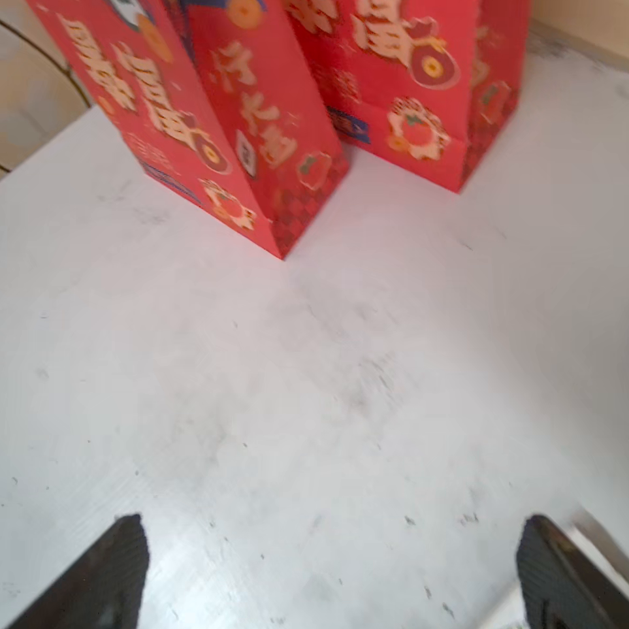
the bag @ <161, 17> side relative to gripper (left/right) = Left
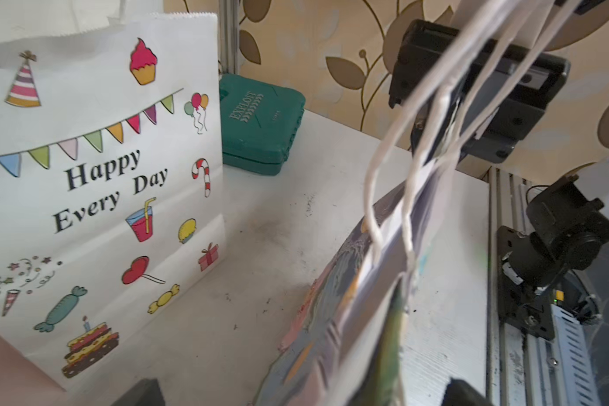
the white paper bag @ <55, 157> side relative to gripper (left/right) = Left
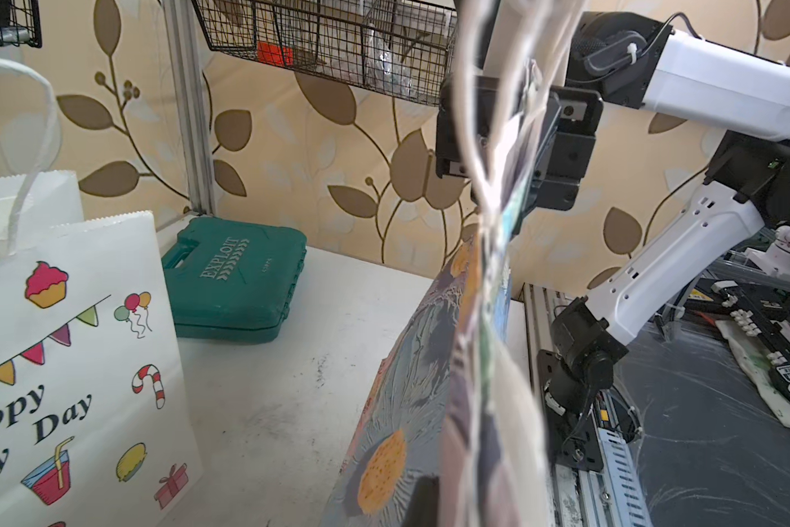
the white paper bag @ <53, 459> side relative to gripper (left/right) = Left
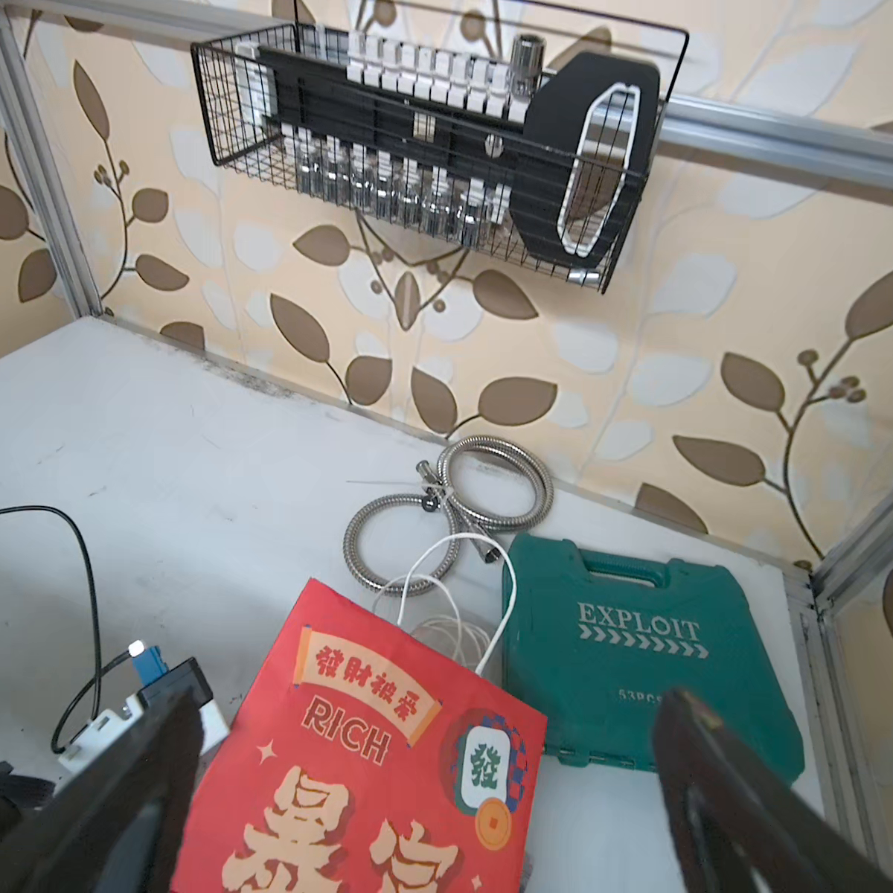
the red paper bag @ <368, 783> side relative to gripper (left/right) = Left
